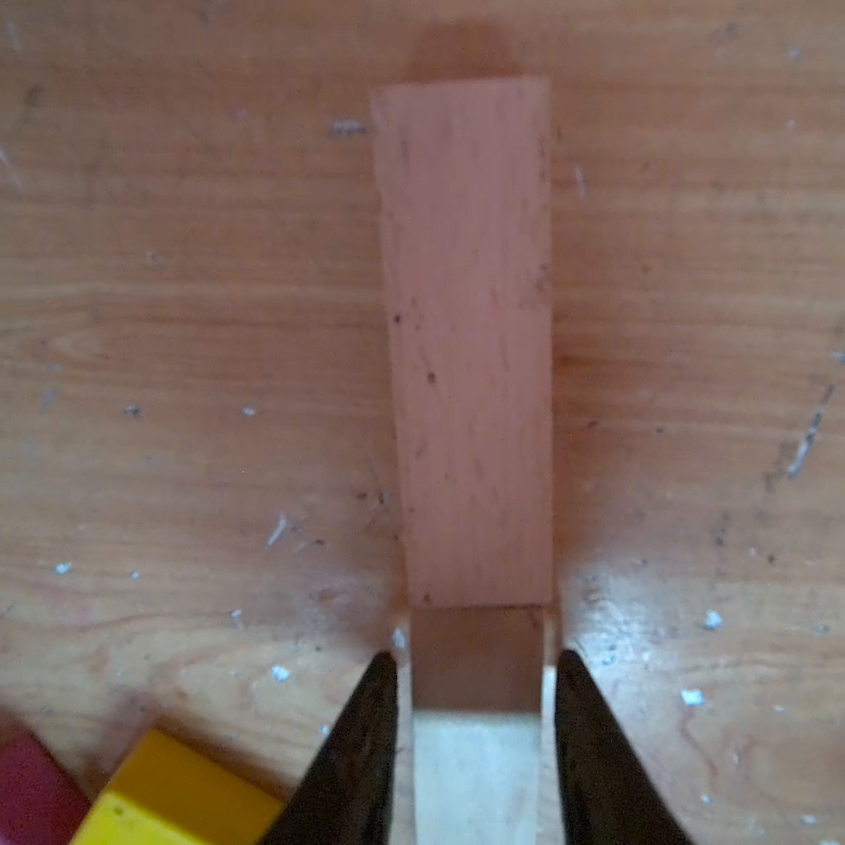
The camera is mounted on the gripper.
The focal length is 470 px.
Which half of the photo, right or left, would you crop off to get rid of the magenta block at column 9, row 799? Left
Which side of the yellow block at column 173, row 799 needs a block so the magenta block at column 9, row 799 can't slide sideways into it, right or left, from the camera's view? Left
